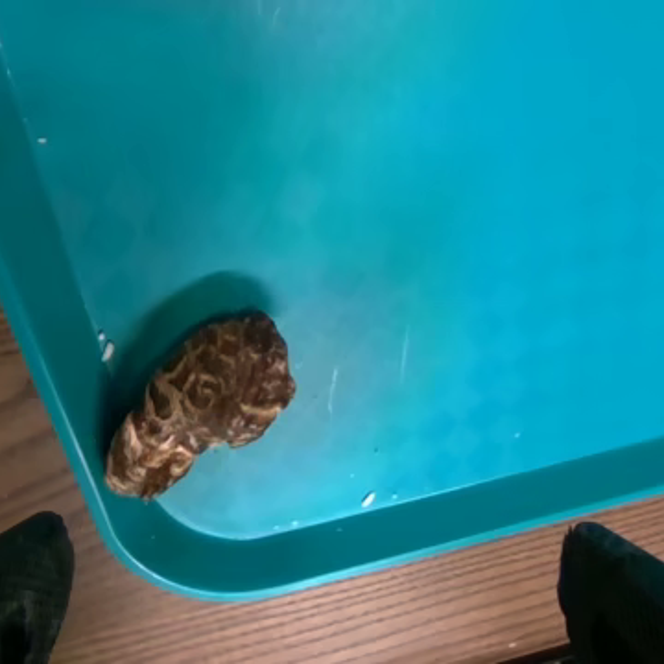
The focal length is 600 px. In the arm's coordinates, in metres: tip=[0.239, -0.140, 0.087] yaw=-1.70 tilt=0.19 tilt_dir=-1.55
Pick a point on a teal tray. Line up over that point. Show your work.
Teal tray: at (504, 185)
Going straight down, the gripper lands at: (265, 350)
Gap right in the image ≈ 0.075 m
Gap up in the image ≈ 0.037 m
Image right, in the arm's axes = (cos(yaw), sin(yaw)) = (cos(-1.70), sin(-1.70)) = (-0.129, -0.992)
Image up, in the arm's axes = (-sin(yaw), cos(yaw)) = (0.992, -0.129)
Move = gap right × image right + gap up × image up = 0.075 × (-0.129, -0.992) + 0.037 × (0.992, -0.129) = (0.027, -0.079) m
Target = tip + move = (0.239, -0.140) + (0.027, -0.079) = (0.266, -0.219) m
Length of the move = √(0.027² + (-0.079)²) = 0.083 m
Lined up before moving (within 0.02 m)? 0.083 ≥ 0.02, so no
